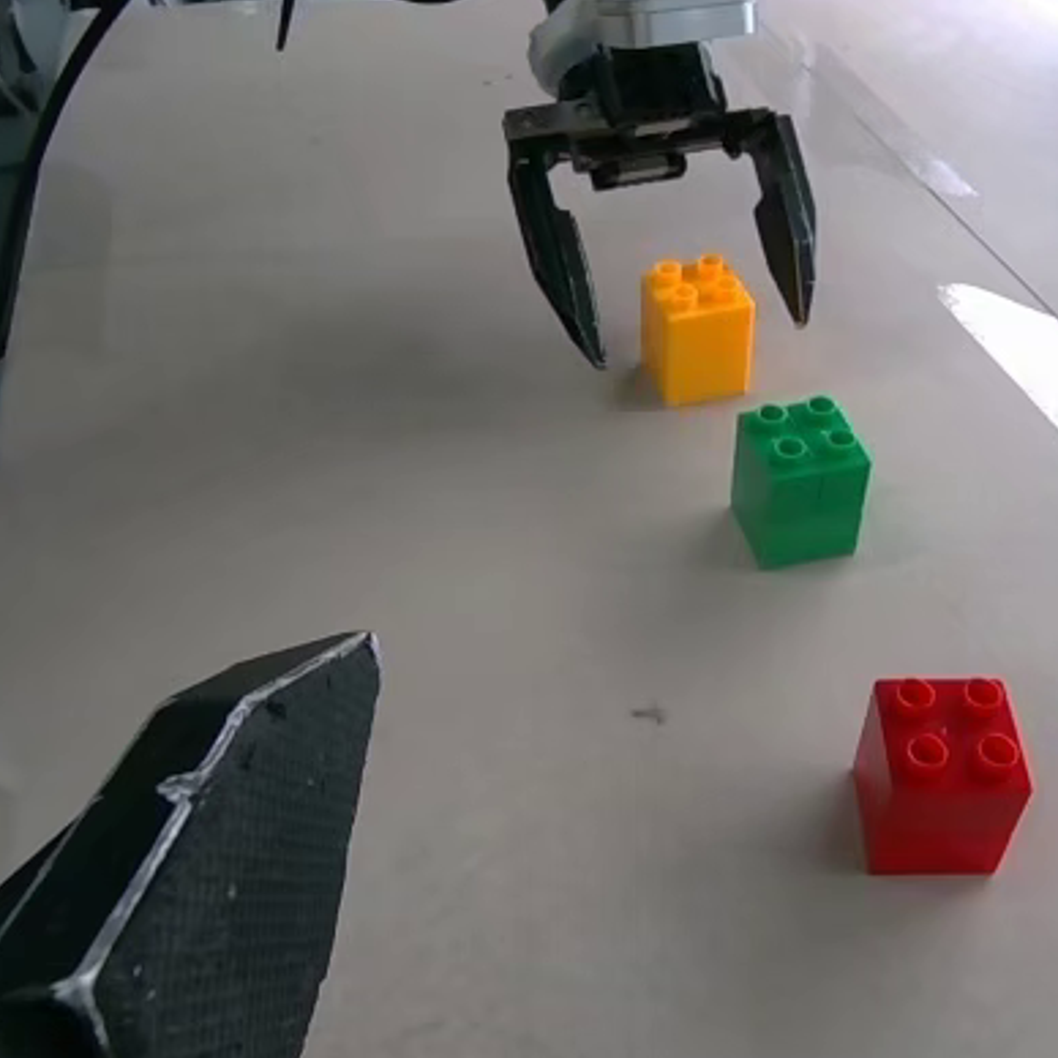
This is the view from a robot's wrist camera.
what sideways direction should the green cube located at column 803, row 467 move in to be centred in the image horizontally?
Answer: Left.
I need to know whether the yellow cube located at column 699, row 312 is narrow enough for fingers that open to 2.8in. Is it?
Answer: Yes.
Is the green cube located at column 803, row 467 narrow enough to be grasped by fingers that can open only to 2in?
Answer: Yes.
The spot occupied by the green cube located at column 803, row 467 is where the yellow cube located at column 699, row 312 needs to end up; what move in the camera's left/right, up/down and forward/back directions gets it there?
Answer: Right: 1.1in, down: 2.2in and back: 2.1in.
